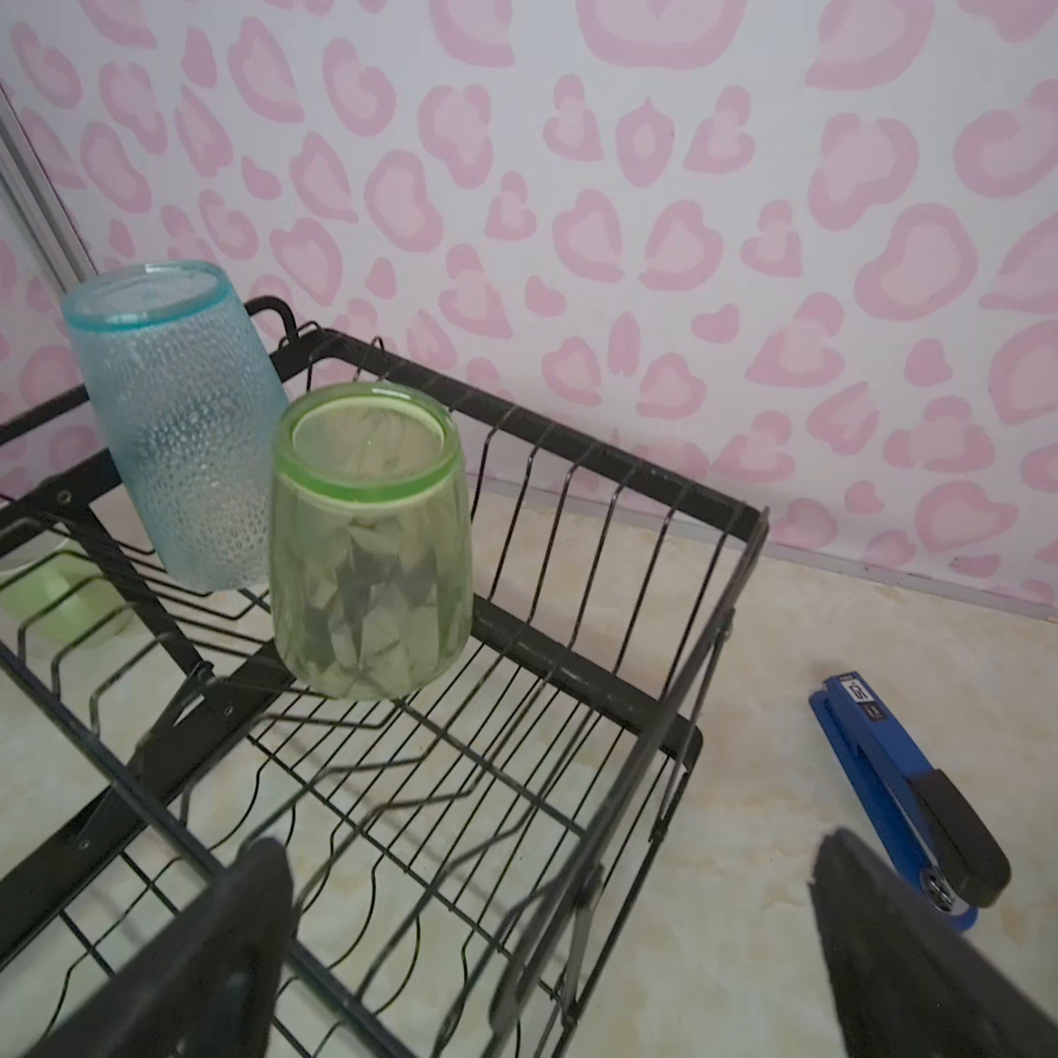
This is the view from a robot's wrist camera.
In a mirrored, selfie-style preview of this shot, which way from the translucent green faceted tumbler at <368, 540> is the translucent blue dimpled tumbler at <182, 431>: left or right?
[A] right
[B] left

A

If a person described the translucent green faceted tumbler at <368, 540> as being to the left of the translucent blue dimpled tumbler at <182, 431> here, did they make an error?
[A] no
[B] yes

B

